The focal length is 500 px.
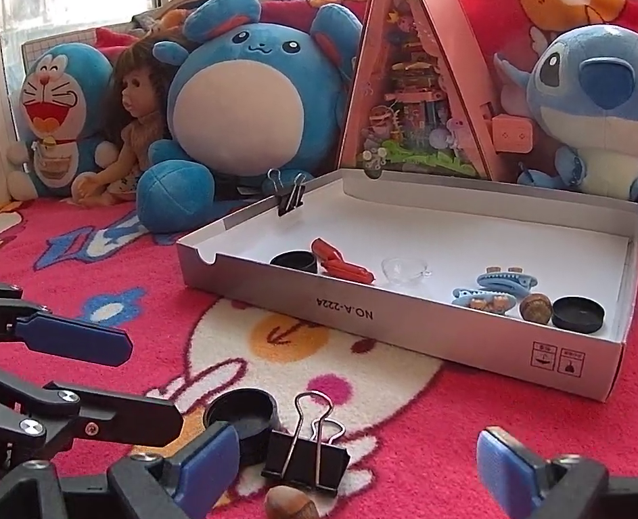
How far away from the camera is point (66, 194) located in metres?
0.71

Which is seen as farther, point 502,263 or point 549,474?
point 502,263

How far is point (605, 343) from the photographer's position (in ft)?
0.66

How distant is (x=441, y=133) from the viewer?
46.2cm

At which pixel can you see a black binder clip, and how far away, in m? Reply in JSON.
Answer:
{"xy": [306, 454], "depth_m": 0.196}

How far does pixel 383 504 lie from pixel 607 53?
37.7cm

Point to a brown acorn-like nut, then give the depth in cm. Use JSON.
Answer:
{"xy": [291, 511], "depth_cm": 16.9}

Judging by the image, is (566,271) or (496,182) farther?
(496,182)

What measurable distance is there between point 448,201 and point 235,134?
8.88 inches

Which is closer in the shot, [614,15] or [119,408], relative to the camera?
[119,408]

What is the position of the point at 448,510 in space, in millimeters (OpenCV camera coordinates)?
(49, 97, 175)

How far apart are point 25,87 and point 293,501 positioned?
73.5cm

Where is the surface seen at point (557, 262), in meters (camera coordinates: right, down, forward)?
(0.176, 0.000, 0.344)

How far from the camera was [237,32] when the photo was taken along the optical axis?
1.712 ft

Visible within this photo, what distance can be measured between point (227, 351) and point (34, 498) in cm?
21.9

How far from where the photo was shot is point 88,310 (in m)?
0.36

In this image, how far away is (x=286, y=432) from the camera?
0.726ft

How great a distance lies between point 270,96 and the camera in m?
0.49

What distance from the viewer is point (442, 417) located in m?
0.22
